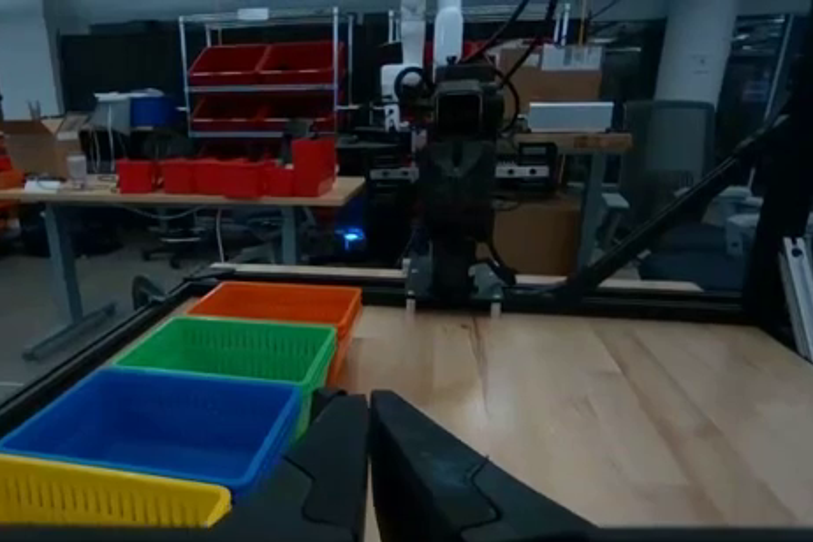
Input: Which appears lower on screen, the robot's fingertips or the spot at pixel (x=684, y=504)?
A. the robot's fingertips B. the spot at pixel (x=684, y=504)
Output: B
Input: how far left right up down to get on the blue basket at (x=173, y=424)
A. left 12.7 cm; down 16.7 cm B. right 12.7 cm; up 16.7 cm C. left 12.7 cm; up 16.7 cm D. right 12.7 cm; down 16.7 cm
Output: A
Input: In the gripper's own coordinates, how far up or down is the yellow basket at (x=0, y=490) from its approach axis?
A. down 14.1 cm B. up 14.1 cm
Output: A
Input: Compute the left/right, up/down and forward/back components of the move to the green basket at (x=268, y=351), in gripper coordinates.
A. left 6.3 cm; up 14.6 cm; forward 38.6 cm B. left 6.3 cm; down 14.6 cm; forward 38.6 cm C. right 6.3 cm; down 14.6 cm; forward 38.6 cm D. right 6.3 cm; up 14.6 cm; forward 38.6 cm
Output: B
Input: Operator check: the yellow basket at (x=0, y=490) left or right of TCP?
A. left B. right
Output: A
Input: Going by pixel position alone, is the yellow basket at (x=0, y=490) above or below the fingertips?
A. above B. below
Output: B
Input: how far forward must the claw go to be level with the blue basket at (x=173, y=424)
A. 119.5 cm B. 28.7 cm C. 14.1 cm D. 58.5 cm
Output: B
